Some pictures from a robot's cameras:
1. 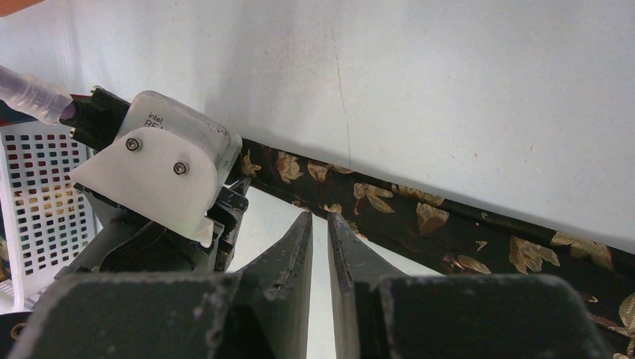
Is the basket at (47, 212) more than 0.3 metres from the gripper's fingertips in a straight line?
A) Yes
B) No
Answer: A) Yes
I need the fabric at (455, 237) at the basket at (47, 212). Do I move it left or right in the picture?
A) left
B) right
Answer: A) left
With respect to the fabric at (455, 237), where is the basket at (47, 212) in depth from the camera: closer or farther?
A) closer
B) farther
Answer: B) farther
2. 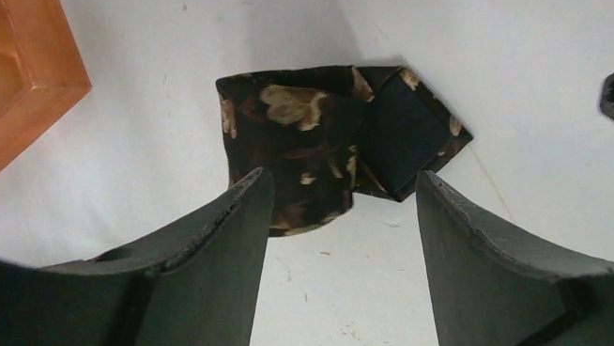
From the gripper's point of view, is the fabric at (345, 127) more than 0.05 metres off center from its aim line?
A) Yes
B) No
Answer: B) No
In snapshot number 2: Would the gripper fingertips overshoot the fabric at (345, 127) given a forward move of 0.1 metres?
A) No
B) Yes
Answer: B) Yes
